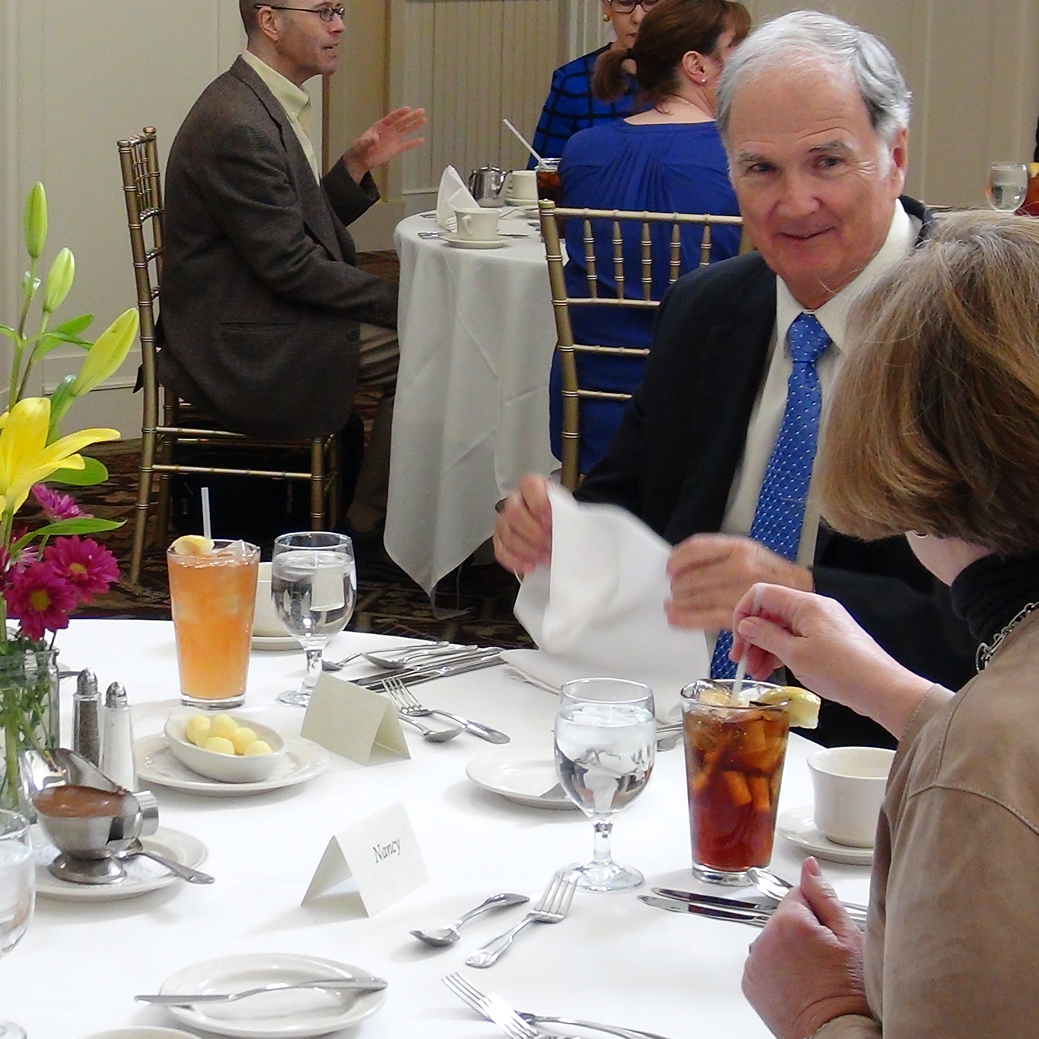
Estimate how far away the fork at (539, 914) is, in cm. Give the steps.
Edges: (478, 968), (581, 871)
Physical span ≈ 9.7 cm
Span in pixels = √((581 - 478)² + (968 - 871)²) = 141 px
Focal length ≈ 2410 px
Distance from the camera = focal length · physical span / span in pixels = 2410 · 9.7 / 141 = 165.8 cm
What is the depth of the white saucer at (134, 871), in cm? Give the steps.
Edges: (35, 890), (209, 850)
Physical span ≈ 12.6 cm
Span in pixels = √((209 - 35)² + (890 - 850)²) = 179 px
Distance from the camera = focal length · physical span / span in pixels = 2410 · 12.6 / 179 = 169.6 cm
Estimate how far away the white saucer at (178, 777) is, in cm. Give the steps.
Edges: (137, 763), (327, 766)
Physical span ≈ 15.2 cm
Span in pixels = √((327 - 137)² + (766 - 763)²) = 190 px
Distance from the camera = focal length · physical span / span in pixels = 2410 · 15.2 / 190 = 192.8 cm
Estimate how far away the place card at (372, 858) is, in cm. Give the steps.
Edges: (302, 902), (417, 844)
Physical span ≈ 9.0 cm
Span in pixels = √((417 - 302)² + (902 - 844)²) = 129 px
Distance from the camera = focal length · physical span / span in pixels = 2410 · 9.0 / 129 = 168.1 cm
